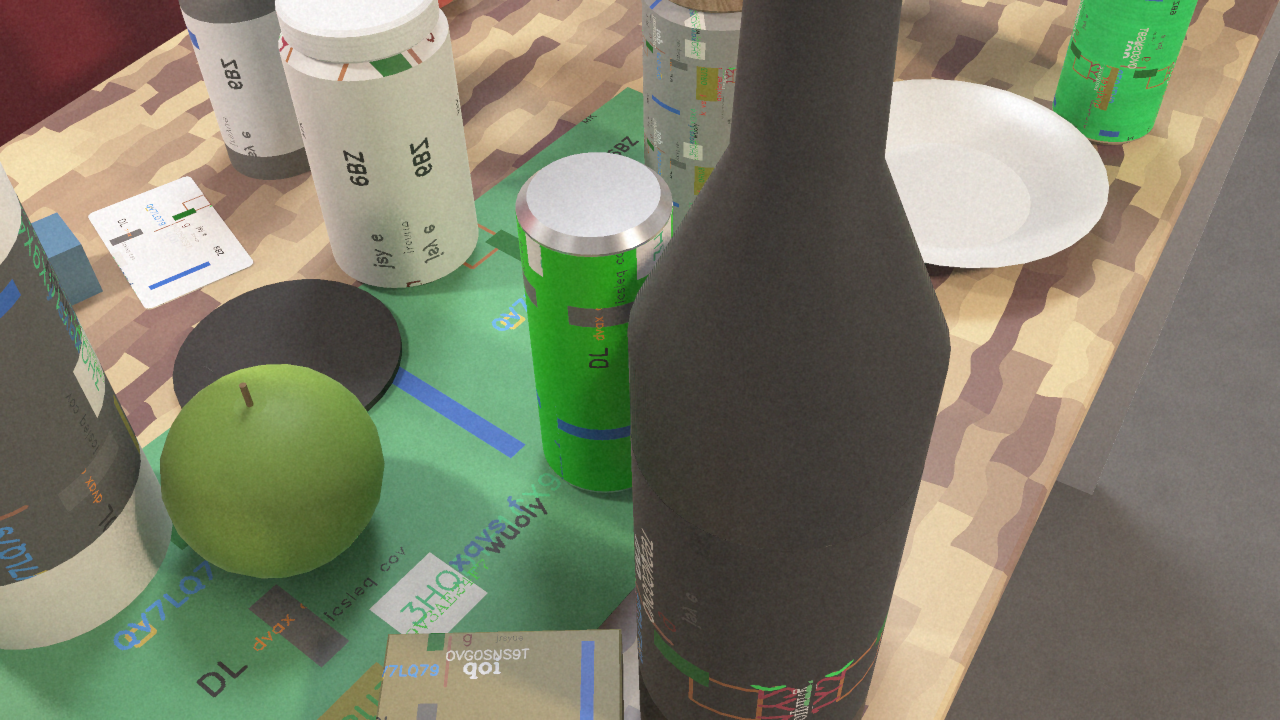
### Check whether the distance from the camera to pixel [697, 480] exceeds 100 mm. Return a boolean.
true

### By how much does the camera's distance to the plate at [990, 174] exceed its distance to the jar at [382, 135] in millimetres?
roughly 116 mm

### How far does the camera sit from the can at [587, 303] in millimetres?
roughly 406 mm

### Estimate depth: pixel [473, 590]. [millimetres]
roughly 456 mm

### Tell me how far into the scene the card at [169, 242] sits, measured from the camera. [millimetres]
roughly 596 mm

